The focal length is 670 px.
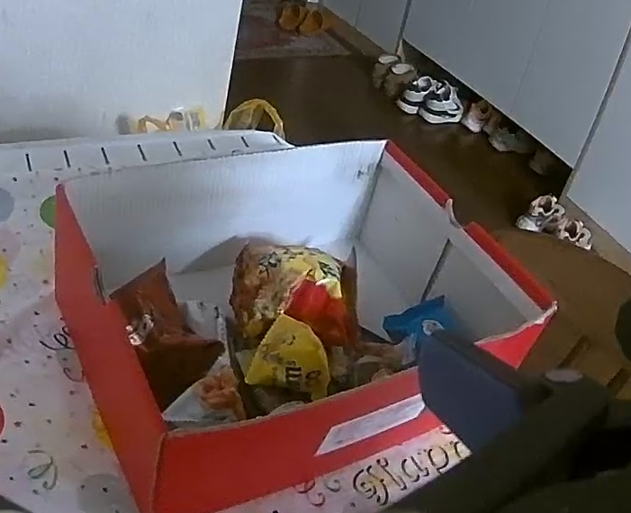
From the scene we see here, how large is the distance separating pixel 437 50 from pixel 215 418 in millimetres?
2358

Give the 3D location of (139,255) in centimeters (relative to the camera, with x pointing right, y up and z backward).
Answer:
(-13.0, 0.0, -48.8)

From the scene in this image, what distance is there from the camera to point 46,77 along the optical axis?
3.999 feet

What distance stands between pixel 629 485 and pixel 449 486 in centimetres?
2.2

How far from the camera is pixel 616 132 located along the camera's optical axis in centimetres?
190.6

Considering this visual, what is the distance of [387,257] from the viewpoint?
577 mm

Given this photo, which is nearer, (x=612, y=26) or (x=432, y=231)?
(x=432, y=231)

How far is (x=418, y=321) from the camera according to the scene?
486mm

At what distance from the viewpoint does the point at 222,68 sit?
1432 mm

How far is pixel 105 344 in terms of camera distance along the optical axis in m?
0.361

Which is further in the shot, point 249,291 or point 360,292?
point 360,292

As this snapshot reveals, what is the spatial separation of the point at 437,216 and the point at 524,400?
416 mm

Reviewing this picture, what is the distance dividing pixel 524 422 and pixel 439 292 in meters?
0.442

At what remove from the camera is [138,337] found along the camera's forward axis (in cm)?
40.3

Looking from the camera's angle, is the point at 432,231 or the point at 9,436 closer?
the point at 9,436

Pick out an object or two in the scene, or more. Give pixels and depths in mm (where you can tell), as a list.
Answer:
- brown bag (162,328): 408 mm
- red cardboard box (247,452): 334 mm
- blue packet (422,318)
- yellow-red bag (298,296): 461 mm

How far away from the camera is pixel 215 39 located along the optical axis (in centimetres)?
136.9

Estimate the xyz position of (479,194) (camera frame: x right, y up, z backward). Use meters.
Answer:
(0.550, 0.195, -2.193)
